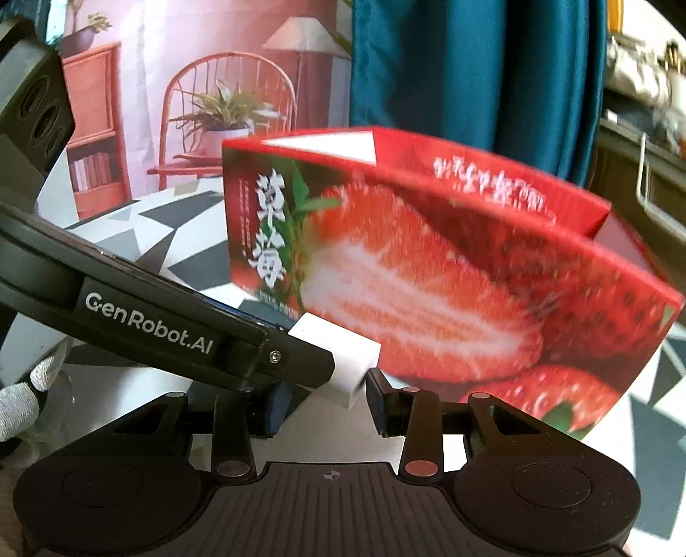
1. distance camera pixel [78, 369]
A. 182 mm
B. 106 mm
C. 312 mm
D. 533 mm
A. 182 mm
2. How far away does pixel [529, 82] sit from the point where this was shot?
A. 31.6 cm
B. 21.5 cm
A. 31.6 cm
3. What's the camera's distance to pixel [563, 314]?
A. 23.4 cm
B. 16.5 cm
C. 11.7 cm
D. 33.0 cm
C. 11.7 cm
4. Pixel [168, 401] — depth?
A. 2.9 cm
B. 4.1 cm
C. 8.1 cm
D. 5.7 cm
C. 8.1 cm
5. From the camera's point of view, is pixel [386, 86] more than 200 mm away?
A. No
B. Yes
B. Yes
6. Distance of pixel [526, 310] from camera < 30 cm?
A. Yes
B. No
A. Yes
